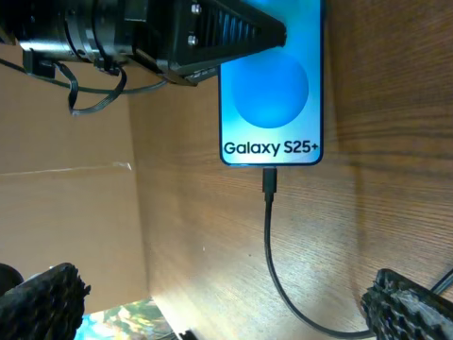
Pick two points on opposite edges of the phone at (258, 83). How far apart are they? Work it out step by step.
Physical size ≈ 7.5 cm
Edges: (219, 83), (323, 83)
Apparent size = 323 - 219 = 104 px
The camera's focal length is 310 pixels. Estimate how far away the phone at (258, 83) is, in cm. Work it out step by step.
Distance = focal length × physical size / apparent size = 310 × 7.5 / 104 = 22.4 cm
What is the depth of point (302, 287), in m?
0.275
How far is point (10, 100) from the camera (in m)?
0.742
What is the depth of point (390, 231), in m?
0.192
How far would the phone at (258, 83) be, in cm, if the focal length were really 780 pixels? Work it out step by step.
Distance = focal length × physical size / apparent size = 780 × 7.5 / 104 = 56.2 cm
